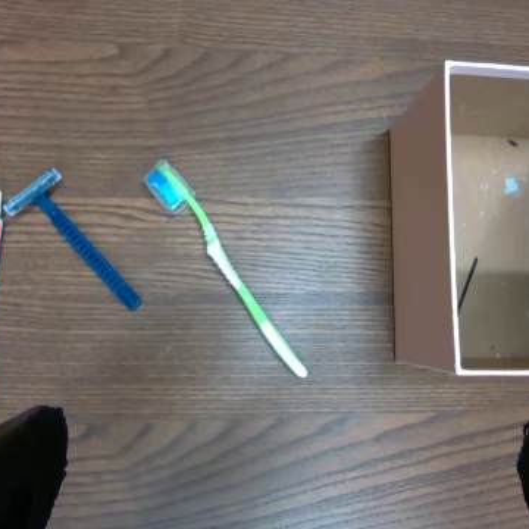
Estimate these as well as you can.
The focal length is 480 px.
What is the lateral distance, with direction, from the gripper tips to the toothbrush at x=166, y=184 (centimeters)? Approximately 9.0 cm to the left.
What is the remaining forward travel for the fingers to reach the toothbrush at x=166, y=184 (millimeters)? Looks like 265 mm.
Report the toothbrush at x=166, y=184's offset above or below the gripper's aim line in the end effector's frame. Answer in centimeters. Move 2.7 cm down.
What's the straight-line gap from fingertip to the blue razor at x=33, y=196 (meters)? Distance is 0.305 m.
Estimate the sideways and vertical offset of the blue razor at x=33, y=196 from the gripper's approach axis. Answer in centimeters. Move 17.9 cm to the left and 2.9 cm down.
